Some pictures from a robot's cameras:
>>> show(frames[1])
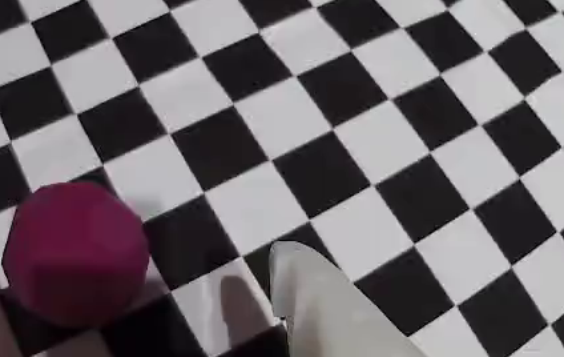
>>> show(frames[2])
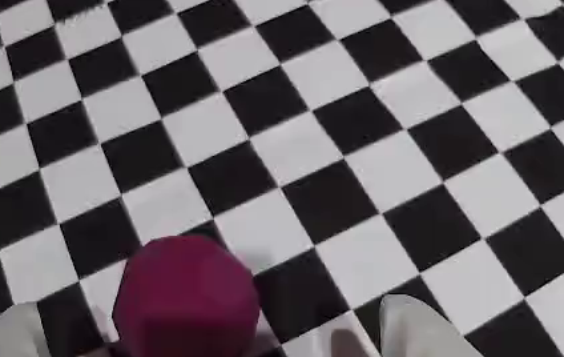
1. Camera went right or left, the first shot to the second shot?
left
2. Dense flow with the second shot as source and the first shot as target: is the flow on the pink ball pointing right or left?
left
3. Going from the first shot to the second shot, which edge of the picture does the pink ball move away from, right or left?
left
